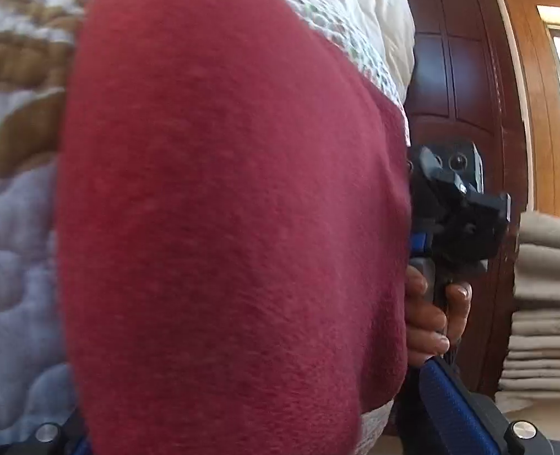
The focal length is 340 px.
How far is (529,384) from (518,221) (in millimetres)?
485

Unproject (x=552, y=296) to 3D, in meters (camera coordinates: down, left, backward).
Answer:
(0.168, -0.762, -0.713)

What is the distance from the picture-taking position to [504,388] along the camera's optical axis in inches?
29.52

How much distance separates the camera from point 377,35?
73.7 centimetres

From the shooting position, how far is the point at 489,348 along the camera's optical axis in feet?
2.67

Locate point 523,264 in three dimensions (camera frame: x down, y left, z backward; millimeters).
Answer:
(83, -665, -756)

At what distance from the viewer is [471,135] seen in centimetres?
90.4

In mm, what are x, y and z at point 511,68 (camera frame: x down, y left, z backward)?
(-573, -778, -876)

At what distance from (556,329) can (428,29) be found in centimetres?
104.2

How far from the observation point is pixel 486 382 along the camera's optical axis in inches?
31.64

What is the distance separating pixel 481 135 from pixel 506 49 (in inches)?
15.39

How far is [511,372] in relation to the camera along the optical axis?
74.2 cm

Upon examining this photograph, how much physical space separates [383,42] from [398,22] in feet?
0.39

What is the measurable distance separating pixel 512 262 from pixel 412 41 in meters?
0.71

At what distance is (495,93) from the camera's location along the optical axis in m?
0.89

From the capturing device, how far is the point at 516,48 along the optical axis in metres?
0.88

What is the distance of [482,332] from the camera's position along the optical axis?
82.8 cm
